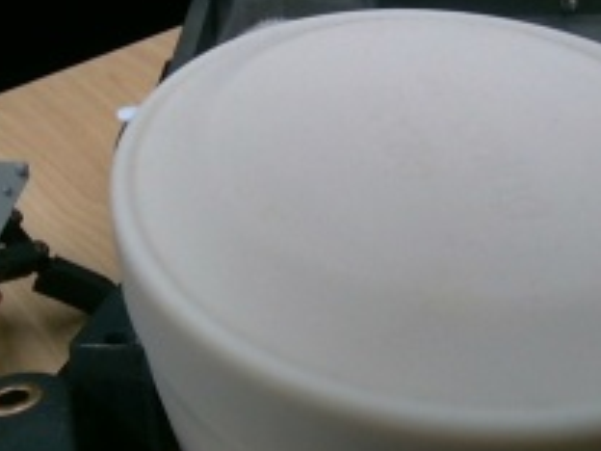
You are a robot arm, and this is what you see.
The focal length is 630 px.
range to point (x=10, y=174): 0.228 metres.
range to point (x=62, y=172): 0.389 metres.
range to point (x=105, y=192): 0.371 metres.
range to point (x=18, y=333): 0.281 metres.
